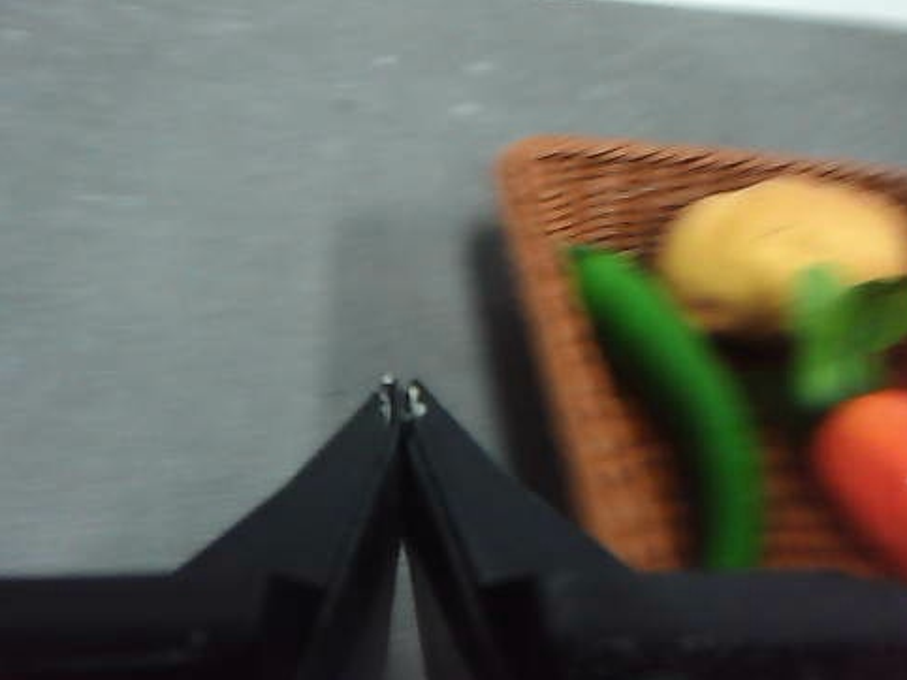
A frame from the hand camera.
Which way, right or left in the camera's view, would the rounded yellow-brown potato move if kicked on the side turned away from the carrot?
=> right
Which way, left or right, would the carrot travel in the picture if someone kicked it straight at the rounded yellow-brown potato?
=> left
